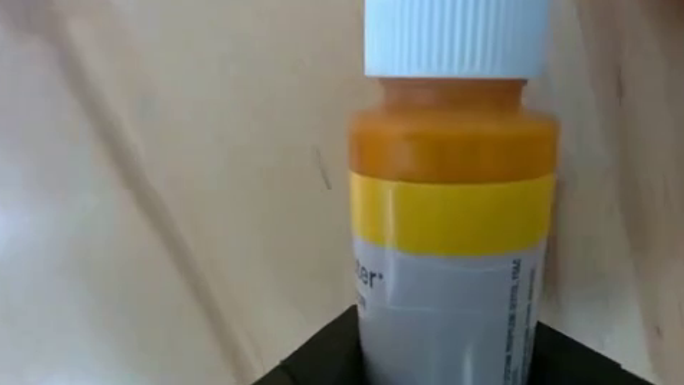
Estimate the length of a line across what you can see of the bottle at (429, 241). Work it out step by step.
Real size ≈ 3.0 cm
Edge pixels: (354, 241), (545, 241)
Size in pixels = 545 - 354 = 191 px
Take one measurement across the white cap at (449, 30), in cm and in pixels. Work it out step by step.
Real size ≈ 2.6 cm
Edge pixels: (365, 30), (546, 30)
Size in pixels = 546 - 365 = 181 px
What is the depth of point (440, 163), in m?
0.064
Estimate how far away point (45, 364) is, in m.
0.124
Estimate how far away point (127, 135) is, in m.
0.105
